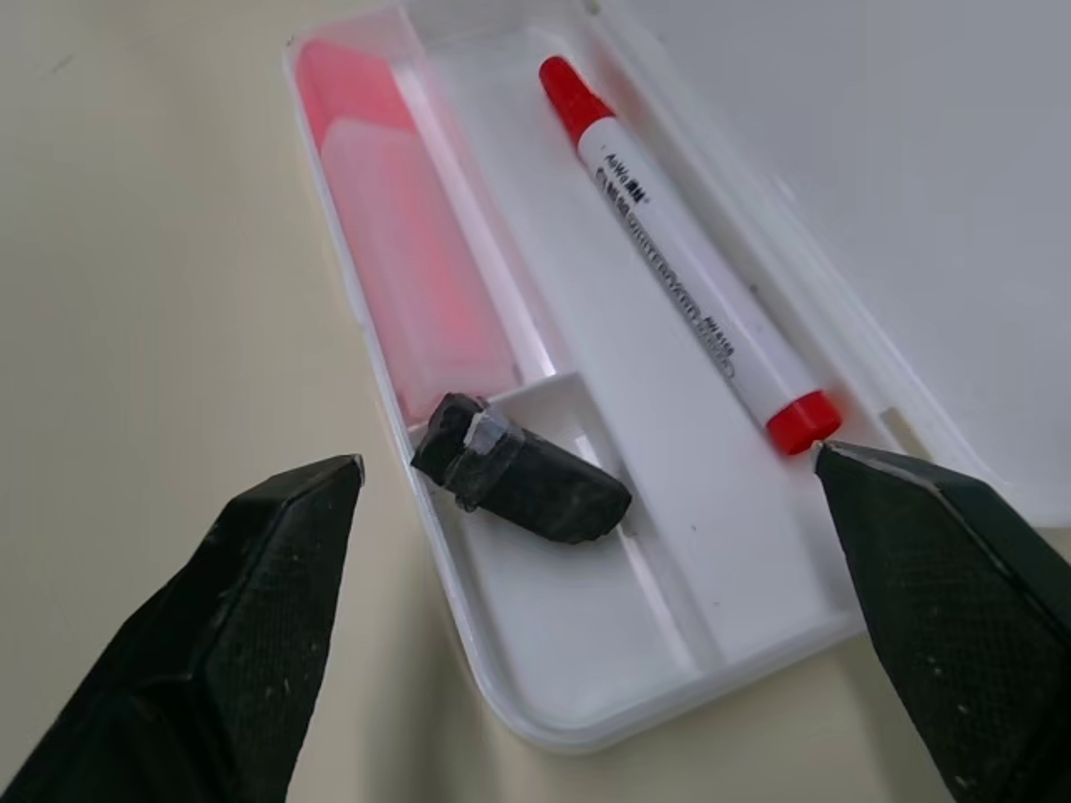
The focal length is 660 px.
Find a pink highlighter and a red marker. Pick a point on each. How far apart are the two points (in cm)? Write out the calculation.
Pink highlighter: pixel (440, 333), depth ≈ 14.1 cm
Red marker: pixel (753, 355), depth ≈ 14.1 cm
Offset across the image ≈ 6.7 cm
Depth offset = 14.1 - 14.1 = 0.0 cm
Total distance = √(offset across the image² + depth offset²) = √(6.7² + 0.0²) = 6.7 cm
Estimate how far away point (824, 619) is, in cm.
12.3
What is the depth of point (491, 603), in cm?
12.7
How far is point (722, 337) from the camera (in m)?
0.145
